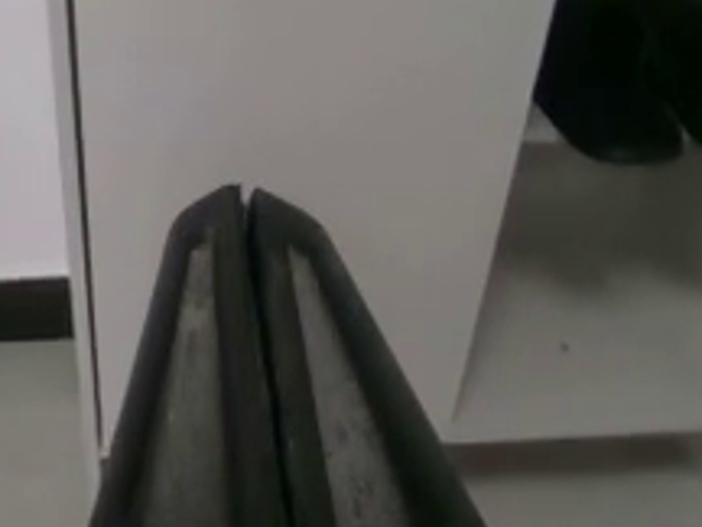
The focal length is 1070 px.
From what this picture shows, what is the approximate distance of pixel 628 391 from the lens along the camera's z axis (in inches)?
30.21

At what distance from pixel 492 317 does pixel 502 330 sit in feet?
0.046

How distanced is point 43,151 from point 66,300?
0.152 meters

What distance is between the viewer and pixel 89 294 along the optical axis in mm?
557

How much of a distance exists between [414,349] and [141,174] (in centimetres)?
21.2

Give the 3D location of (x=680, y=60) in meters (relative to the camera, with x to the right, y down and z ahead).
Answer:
(0.193, -0.123, 0.691)

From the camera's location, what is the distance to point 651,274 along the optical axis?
0.861 m

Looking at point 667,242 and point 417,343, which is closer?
point 417,343

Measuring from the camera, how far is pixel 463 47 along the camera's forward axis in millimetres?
524

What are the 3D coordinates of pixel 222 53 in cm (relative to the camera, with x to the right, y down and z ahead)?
(-6.1, -9.6, 49.0)

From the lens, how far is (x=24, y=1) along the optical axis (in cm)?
71.4

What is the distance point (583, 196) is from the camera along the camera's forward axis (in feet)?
2.973

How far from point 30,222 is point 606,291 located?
1.461 feet

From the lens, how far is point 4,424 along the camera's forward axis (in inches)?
32.72

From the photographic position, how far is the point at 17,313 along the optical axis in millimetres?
878

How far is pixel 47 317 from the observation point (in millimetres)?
886

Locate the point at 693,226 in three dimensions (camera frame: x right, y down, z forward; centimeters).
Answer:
(24.9, -2.8, 85.7)

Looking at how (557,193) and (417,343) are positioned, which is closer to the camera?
(417,343)

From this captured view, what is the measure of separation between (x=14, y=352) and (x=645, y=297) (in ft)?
1.650

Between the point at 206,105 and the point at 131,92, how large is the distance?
37mm
